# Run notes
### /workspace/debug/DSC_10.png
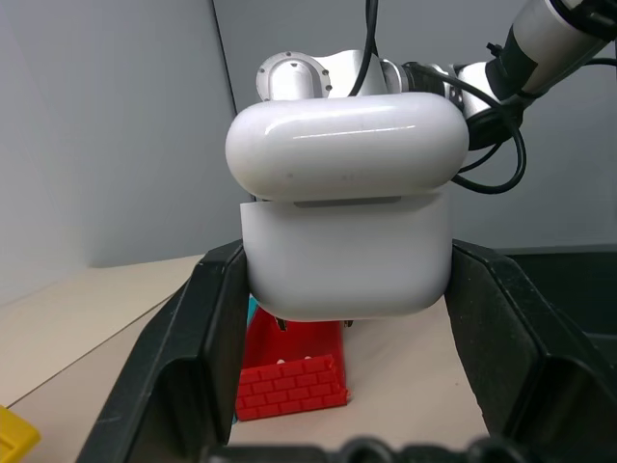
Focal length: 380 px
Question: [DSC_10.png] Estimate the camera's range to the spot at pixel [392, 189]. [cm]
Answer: 7.8 cm.

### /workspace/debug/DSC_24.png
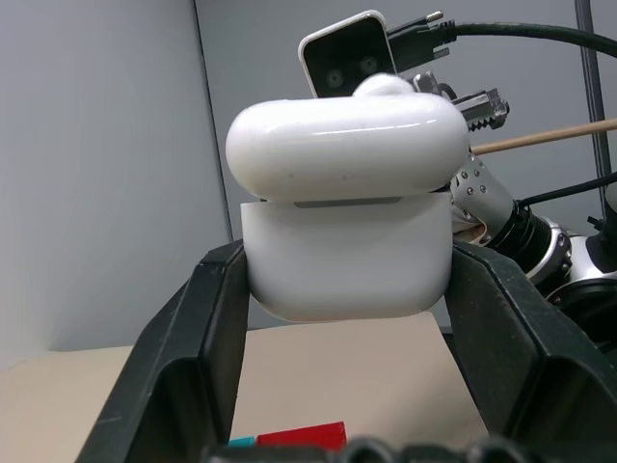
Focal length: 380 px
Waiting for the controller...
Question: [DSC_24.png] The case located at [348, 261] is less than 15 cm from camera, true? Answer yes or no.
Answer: Yes.

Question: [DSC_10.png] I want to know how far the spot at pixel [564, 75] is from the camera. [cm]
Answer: 29.9 cm.

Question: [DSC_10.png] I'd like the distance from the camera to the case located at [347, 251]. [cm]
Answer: 8.6 cm.

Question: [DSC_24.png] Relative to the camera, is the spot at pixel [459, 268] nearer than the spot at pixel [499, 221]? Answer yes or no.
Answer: Yes.

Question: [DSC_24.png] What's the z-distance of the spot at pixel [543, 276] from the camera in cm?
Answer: 27.6 cm.

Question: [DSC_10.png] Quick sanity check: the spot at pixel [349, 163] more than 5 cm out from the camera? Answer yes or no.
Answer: Yes.

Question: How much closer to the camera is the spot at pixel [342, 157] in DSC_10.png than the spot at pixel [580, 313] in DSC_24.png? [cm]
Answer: 20.1 cm.

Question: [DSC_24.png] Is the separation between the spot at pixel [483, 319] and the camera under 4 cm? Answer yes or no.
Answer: No.

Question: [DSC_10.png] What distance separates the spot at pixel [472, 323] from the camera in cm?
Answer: 7.8 cm.

